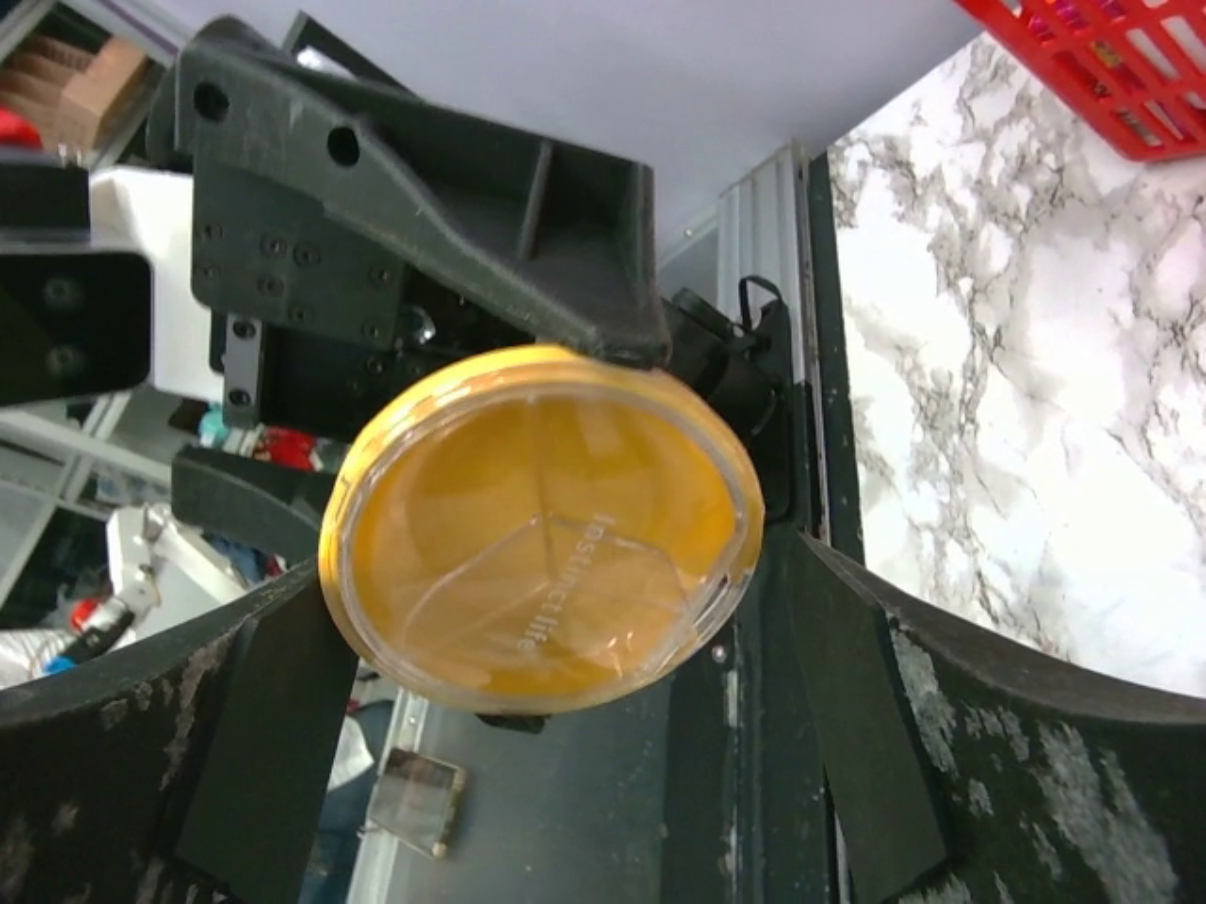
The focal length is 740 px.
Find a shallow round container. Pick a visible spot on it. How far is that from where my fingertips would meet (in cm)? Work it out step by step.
Where the fingertips would meet: pixel (577, 553), depth ≈ 14.9 cm
Shallow round container: pixel (541, 526), depth ≈ 13.3 cm
Ahead = object depth - fingertip depth = 13.3 - 14.9 = -1.6 cm
Right of the fingertips ≈ -0.6 cm
Down from the fingertips ≈ -0.7 cm
Distance = √(ahead² + right² + down²) = √((-1.6)² + (-0.6)² + (-0.7)²) = 1.8 cm
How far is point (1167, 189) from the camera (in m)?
0.39
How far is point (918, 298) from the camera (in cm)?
49.8
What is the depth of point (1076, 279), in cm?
41.2
